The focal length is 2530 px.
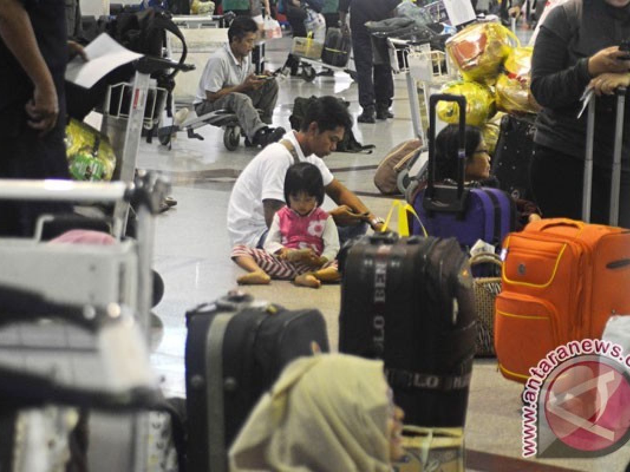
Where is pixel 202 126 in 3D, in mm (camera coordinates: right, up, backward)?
(-1032, 1003, -23194)

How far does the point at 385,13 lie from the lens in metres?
25.7

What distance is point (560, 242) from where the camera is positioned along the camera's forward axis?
8.14 metres

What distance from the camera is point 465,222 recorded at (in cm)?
1012

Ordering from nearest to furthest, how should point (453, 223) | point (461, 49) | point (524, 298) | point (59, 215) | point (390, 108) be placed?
point (59, 215)
point (524, 298)
point (453, 223)
point (461, 49)
point (390, 108)

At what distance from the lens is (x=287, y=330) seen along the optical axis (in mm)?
5680

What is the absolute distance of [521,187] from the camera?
44.8 ft

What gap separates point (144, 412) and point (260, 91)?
55.5 ft

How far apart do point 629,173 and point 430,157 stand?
4.25 ft

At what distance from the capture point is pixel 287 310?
5.97 meters

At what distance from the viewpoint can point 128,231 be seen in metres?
12.0

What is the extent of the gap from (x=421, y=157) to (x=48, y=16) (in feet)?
28.3

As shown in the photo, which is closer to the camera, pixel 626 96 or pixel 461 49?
pixel 626 96

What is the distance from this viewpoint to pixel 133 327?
3703 millimetres

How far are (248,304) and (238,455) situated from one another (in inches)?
56.1

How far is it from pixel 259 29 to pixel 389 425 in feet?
59.3

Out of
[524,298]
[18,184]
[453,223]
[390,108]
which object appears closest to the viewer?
[18,184]

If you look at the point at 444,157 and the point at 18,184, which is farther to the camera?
the point at 444,157

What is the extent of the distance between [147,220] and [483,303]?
509 centimetres

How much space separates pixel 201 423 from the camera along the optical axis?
19.1 ft

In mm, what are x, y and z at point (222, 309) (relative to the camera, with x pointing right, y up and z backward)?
(-220, -176, -6053)

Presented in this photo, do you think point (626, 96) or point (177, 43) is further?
point (177, 43)

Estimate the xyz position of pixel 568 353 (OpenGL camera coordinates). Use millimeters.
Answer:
(825, -383, -8234)
